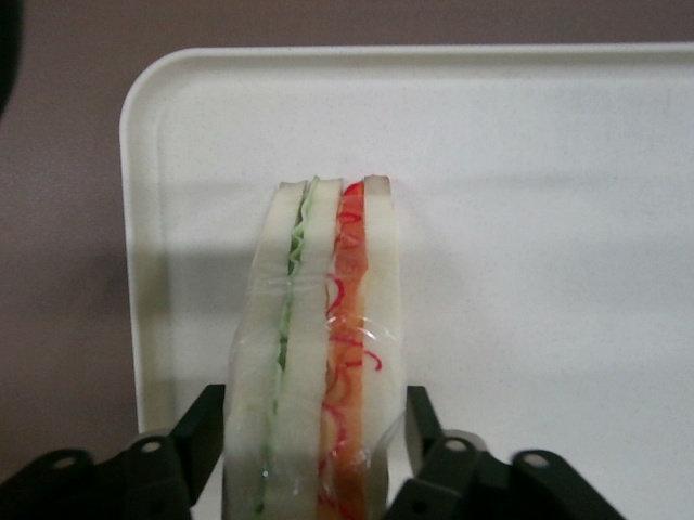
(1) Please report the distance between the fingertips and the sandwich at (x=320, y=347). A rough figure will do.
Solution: 5 centimeters
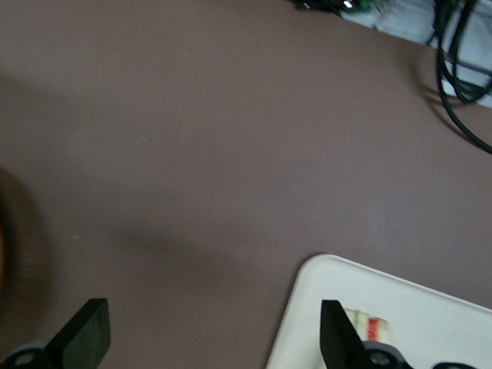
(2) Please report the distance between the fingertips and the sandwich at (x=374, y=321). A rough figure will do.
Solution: 30 centimeters
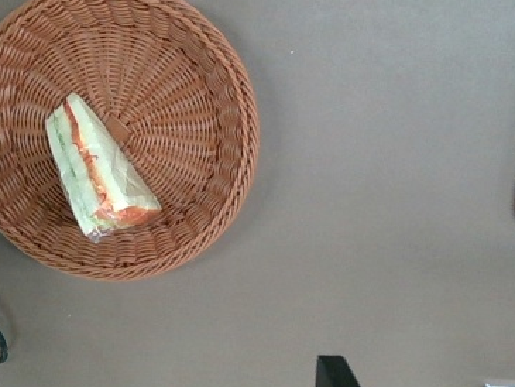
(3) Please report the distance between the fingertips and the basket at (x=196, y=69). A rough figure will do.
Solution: 43 centimeters
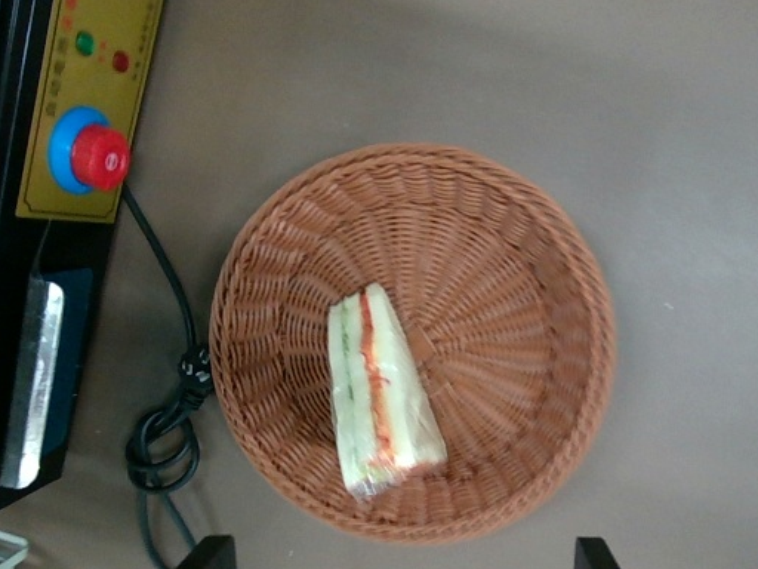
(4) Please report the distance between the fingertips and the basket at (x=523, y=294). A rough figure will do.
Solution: 30 centimeters
